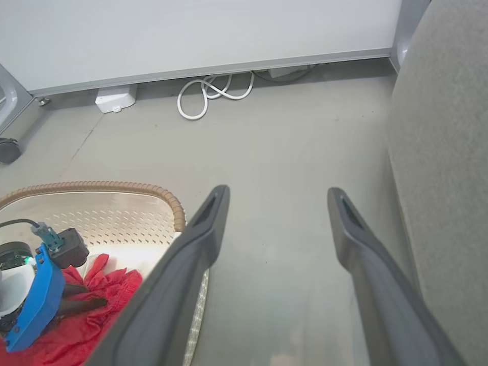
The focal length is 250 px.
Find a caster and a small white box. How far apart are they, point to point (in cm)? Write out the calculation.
Caster: at (3, 150), depth ≈ 57.1 cm
Small white box: at (115, 98), depth ≈ 64.0 cm
Difference in the image plane ≈ 28.0 cm
Depth difference = 64.0 − 57.1 = 6.9 cm
Straight-line distance = √(difference in the image plane² + depth difference²) = √(28.0² + 6.9²) = 28.8 cm
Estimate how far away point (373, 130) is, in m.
0.51
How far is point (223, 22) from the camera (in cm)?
49.0
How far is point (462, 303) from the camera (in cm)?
15.1
